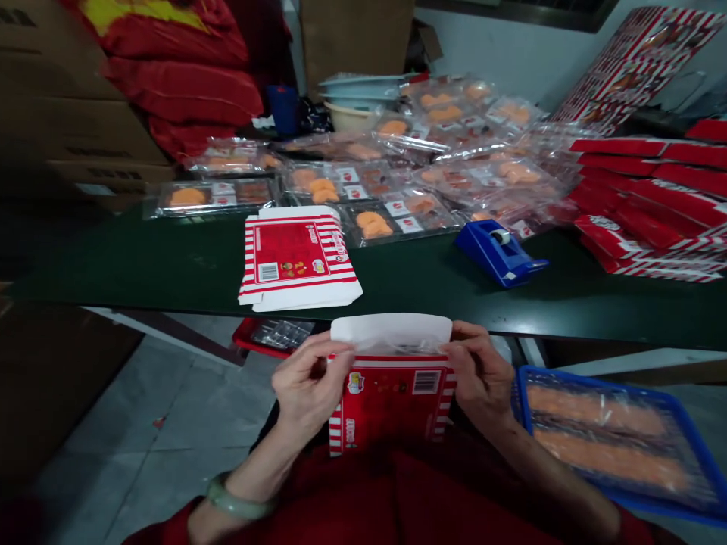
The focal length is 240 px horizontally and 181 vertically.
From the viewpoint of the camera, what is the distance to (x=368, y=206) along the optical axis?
48.4cm

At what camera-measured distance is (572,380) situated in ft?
2.429

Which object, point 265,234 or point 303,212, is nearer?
point 265,234

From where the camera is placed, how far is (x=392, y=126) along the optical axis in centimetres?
57.5

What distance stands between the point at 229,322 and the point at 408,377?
109.5cm

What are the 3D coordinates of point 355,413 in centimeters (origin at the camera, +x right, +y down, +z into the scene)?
(-0.9, 19.9, 25.3)

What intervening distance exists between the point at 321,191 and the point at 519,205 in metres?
0.398

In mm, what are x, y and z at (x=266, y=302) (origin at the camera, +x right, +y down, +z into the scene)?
(-126, 52, 320)

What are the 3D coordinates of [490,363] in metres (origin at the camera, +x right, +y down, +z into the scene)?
(0.114, 0.108, 0.208)

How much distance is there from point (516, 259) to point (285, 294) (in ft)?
1.133

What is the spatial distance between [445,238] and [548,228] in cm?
23.3

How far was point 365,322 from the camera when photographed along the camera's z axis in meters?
0.249

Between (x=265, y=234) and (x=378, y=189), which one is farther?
(x=378, y=189)

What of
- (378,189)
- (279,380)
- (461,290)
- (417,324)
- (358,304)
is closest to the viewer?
(279,380)

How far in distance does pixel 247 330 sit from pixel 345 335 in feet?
2.612

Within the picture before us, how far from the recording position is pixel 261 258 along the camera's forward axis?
372 millimetres

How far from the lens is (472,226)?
40.6 cm

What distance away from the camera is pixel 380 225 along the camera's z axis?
1.485ft

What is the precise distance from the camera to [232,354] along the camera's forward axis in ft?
2.776

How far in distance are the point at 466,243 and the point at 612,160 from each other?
1.026 feet

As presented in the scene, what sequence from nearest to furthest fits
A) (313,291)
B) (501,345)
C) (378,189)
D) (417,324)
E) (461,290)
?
(417,324), (313,291), (461,290), (378,189), (501,345)

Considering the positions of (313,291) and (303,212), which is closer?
(313,291)

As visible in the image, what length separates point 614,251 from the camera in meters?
0.391
